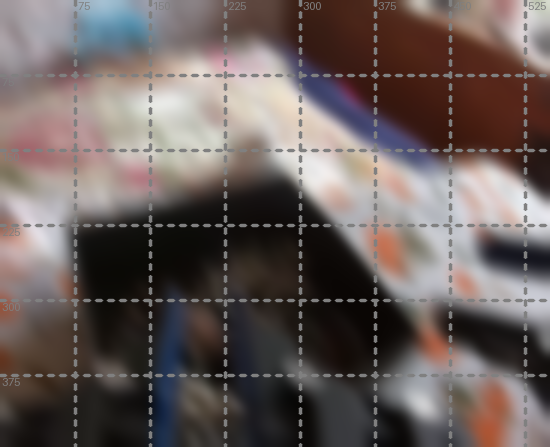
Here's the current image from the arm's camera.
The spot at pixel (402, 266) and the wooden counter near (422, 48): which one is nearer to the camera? Closer: the spot at pixel (402, 266)
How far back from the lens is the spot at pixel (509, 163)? Looks like 116.4 centimeters.
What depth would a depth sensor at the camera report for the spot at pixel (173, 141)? The depth is 87.3 centimeters.
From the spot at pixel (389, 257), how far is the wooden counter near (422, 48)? ~136.5 centimeters
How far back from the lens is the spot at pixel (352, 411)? That's 7.0 centimeters.
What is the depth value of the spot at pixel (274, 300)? I'd say 20.7 centimeters.
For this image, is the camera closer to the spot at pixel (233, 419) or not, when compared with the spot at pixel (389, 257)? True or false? True
